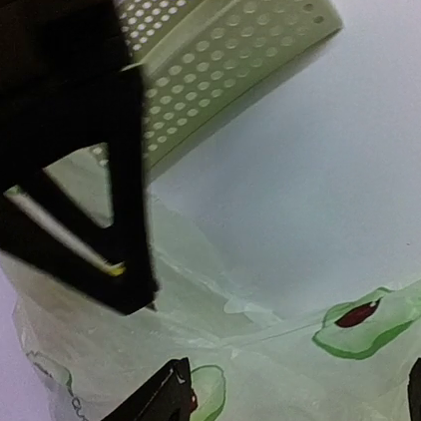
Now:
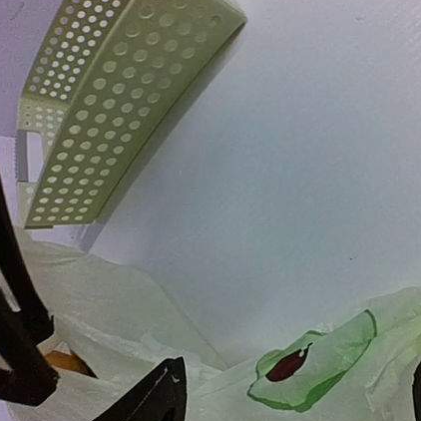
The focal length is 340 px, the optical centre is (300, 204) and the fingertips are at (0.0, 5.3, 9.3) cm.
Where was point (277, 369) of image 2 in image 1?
[347, 317]
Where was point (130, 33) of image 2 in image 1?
[247, 9]
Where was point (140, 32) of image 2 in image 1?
[255, 11]
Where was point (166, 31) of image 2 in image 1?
[276, 16]
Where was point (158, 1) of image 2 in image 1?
out of view
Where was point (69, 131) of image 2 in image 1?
[157, 81]
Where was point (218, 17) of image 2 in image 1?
[322, 18]
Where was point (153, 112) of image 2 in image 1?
[236, 85]
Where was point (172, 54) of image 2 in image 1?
[273, 38]
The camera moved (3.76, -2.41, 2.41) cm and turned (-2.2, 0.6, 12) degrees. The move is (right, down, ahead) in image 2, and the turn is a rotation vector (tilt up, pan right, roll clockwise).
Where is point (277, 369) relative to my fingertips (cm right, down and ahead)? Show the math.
Same point in image 1: (347, 317)
Lens distortion: large, but it has little effect on this depth
Corrected for the turn = (347, 317) rotated by (2.2, -0.6, -12) degrees = (364, 291)
Parallax in x = 364 - 277 = 87 px
Pixels from centre = 364 - 300 = 64 px
Depth = (focal length * move right - pixels from centre * move ahead) / parallax = (340 * 3.76 - 64 * 2.41) / 87 = (1278.4 - 154.24) / 87 = 1124.16 / 87 = 12.9 cm
Right of the camera ≈ -1.0 cm
Down from the camera ≈ 6.8 cm
From the fingertips = (right, down, depth) - fingertips = (-1.0, 6.8, 12.9) - (0.0, 5.3, 9.3) = (-1.0, 1.5, 3.6) cm
Between the fingers? no
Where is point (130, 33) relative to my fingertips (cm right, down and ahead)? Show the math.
Same point in image 1: (247, 9)
Lens distortion: too large to triangulate
Depth ≈ 16.9 cm
Right of the camera ≈ -10.2 cm
Down from the camera ≈ -10.3 cm
From the fingertips = (right, down, depth) - fingertips = (-10.2, -10.3, 16.9) - (0.0, 5.3, 9.3) = (-10.2, -15.6, 7.6) cm
Between the fingers? no
